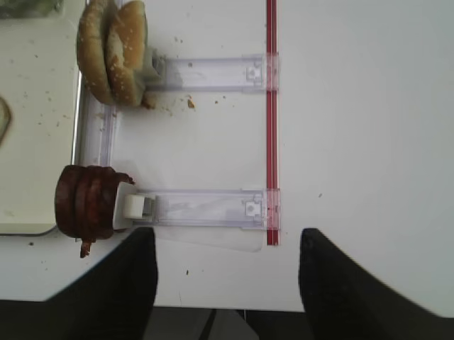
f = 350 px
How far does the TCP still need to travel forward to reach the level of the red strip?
28.1cm.
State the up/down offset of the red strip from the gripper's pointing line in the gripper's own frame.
6.8cm up.
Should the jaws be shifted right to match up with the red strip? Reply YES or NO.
YES.
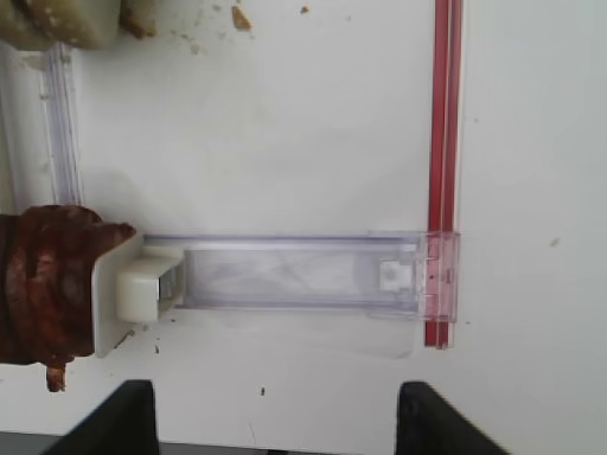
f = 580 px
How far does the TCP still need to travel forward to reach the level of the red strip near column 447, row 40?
13.9cm.
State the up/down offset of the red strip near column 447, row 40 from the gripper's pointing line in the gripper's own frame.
7.3cm up.
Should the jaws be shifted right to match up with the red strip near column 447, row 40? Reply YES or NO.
YES.
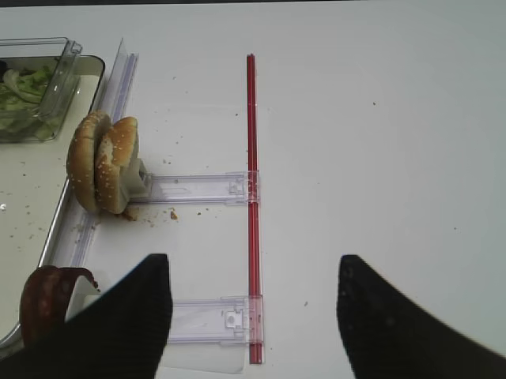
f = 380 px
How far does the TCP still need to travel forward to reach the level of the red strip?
22.8cm.
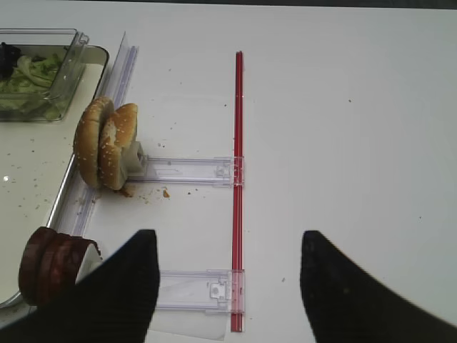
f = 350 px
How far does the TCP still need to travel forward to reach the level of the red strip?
20.1cm.
